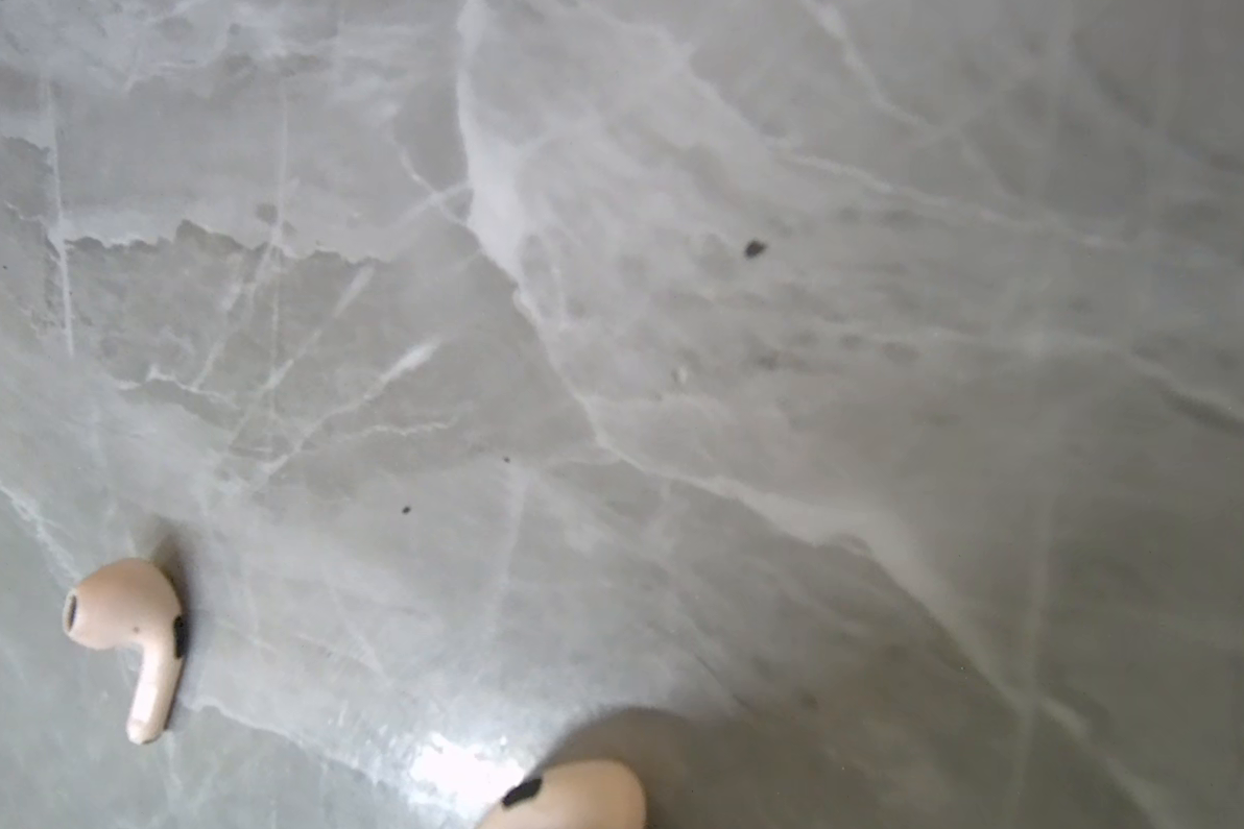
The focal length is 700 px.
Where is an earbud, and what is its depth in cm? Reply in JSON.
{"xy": [121, 610], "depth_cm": 12.1}
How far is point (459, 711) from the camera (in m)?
0.11
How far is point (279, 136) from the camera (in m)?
0.12
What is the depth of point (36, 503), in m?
0.15
